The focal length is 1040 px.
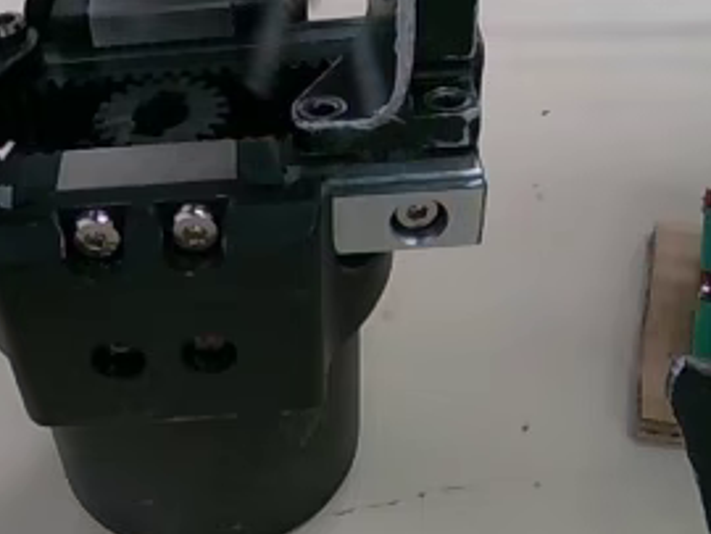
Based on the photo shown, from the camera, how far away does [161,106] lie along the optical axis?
0.12 m

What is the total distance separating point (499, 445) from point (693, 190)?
7.5cm

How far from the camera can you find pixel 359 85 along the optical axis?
0.359 ft

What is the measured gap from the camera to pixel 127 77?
0.12 m

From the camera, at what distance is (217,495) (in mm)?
131

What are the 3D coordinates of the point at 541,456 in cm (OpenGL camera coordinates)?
(2.8, -2.9, -15.8)

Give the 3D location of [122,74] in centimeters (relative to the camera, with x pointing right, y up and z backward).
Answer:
(-2.7, 2.2, -11.8)

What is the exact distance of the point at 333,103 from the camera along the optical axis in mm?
106

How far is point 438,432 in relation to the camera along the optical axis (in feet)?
0.53

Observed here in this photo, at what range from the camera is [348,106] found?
0.11 m

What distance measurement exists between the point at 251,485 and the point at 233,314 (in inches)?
1.37

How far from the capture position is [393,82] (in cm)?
10.7

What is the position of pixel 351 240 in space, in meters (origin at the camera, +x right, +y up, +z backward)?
(-0.001, 0.003, -0.107)

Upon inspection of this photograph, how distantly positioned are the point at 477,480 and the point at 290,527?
3.0 cm

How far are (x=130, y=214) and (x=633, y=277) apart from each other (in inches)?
4.49

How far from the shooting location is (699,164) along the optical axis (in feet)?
0.69
